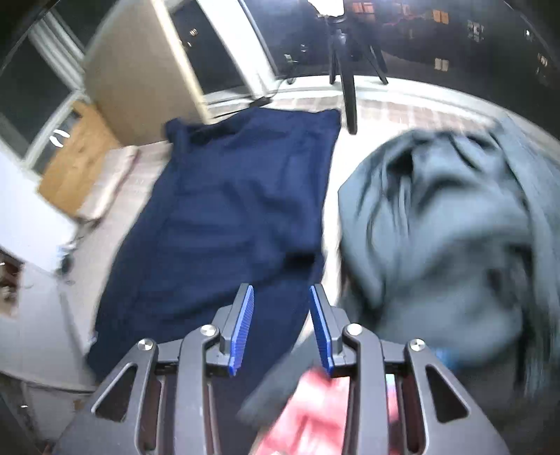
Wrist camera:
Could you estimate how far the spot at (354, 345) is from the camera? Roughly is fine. Around 7 cm.
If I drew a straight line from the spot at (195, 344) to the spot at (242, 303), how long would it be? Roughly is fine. Straight line: 3 cm.
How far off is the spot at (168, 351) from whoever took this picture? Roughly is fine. The depth is 6 cm.
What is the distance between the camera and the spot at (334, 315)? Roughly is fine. 8 cm or so.
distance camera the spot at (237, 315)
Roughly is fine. It's about 9 cm away.
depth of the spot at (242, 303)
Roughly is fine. The camera is 10 cm from the spot at (242, 303).
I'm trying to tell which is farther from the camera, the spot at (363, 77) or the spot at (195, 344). Probably the spot at (363, 77).
